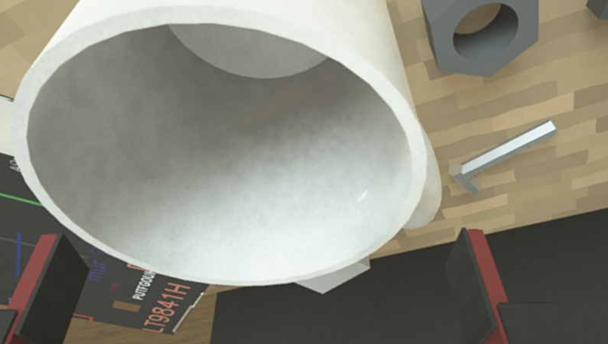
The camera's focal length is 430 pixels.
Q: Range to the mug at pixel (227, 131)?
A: 173mm
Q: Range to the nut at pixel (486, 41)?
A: 181mm
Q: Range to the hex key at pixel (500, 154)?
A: 234mm
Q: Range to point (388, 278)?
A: 654mm
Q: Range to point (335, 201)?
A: 139mm
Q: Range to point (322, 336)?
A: 644mm
